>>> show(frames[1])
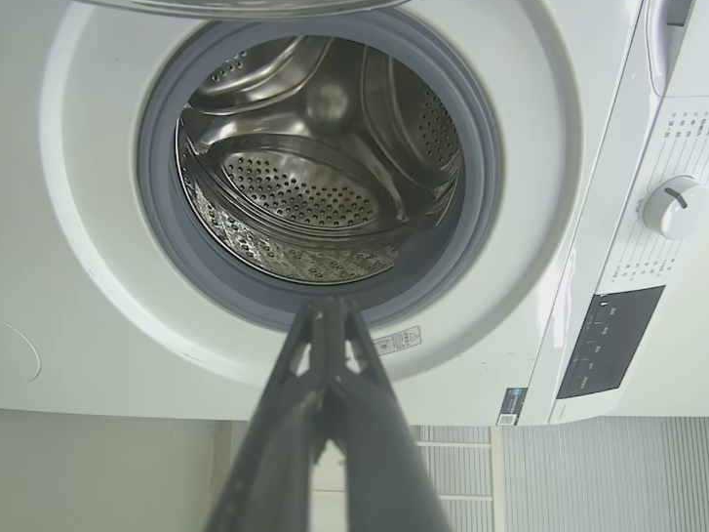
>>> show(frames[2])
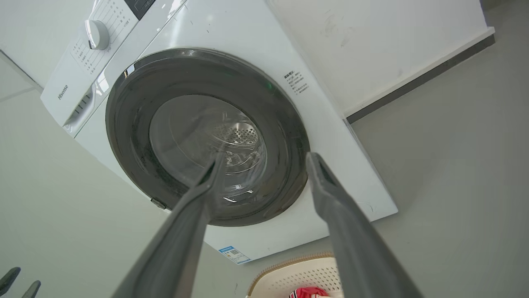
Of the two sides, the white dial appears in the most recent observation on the left.
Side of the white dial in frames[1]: right.
